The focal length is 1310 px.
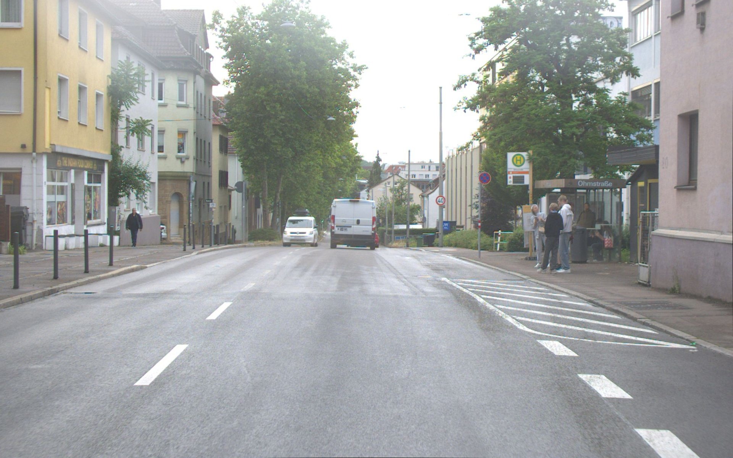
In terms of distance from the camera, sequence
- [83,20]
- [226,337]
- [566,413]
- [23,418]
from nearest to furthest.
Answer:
[23,418] < [566,413] < [226,337] < [83,20]

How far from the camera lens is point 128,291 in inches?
896

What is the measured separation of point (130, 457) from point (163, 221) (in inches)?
2377

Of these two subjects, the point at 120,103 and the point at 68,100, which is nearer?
the point at 68,100

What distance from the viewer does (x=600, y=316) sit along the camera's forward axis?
65.5 ft

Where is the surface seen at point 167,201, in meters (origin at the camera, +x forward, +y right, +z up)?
(69.96, -10.53, 1.22)

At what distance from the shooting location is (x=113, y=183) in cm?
5446

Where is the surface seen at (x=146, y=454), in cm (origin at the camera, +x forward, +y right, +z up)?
(779, -130, -136)

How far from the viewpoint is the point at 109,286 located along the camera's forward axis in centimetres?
2394

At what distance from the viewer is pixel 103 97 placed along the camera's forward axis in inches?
1991

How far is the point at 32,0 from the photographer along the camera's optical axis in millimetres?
43152

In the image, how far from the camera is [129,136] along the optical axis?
57881 millimetres

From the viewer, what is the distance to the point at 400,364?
12775 millimetres

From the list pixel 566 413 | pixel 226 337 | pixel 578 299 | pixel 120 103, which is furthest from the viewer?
pixel 120 103

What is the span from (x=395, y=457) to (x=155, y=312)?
10.4 metres

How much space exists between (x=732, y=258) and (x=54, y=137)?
90.4 feet

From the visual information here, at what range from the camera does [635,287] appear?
27.0m

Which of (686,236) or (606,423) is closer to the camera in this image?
(606,423)

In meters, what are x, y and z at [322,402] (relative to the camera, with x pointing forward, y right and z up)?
(10.13, -0.32, -1.37)

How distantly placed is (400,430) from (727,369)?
588 centimetres

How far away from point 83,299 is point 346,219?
123ft

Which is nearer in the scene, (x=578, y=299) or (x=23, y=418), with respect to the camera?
(x=23, y=418)

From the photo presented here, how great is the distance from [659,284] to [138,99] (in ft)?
107
